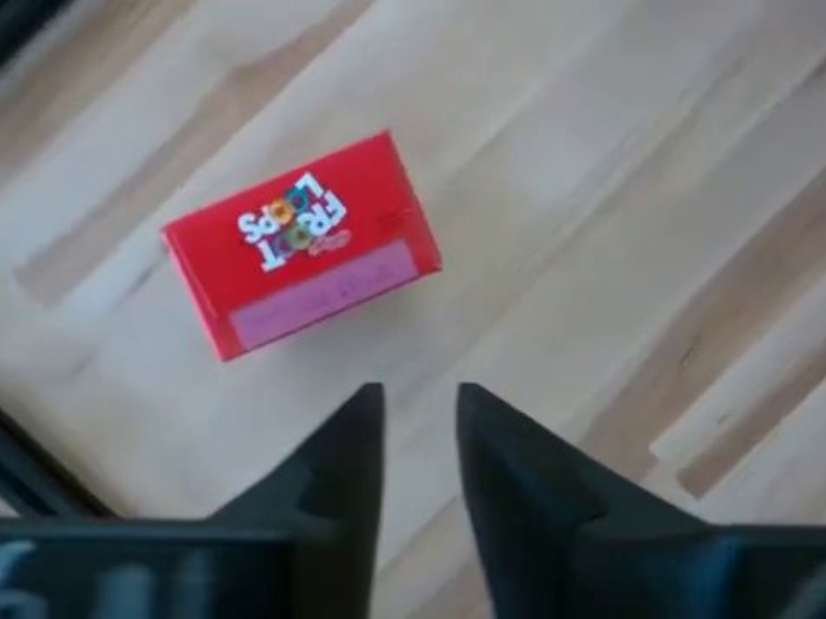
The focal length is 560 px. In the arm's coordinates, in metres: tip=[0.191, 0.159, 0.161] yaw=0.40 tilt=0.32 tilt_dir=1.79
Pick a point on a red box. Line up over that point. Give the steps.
Red box: pixel (314, 241)
Spot straight below the gripper: (378, 340)
Offset right in the image ≈ -0.024 m
Offset up in the image ≈ 0.037 m
Image right, in the arm's axes = (cos(yaw), sin(yaw)) = (cos(0.40), sin(0.40)) = (0.921, 0.389)
Image up, in the arm's axes = (-sin(yaw), cos(yaw)) = (-0.389, 0.921)
Move = offset right × image right + offset up × image up = -0.024 × (0.921, 0.389) + 0.037 × (-0.389, 0.921) = (-0.036, 0.025) m
New position = tip + move = (0.191, 0.159) + (-0.036, 0.025) = (0.155, 0.184) m
Distance to move = √((-0.036)² + 0.025²) = 0.044 m
Lined up already (within 0.02 m)? 0.044 ≥ 0.02, so no
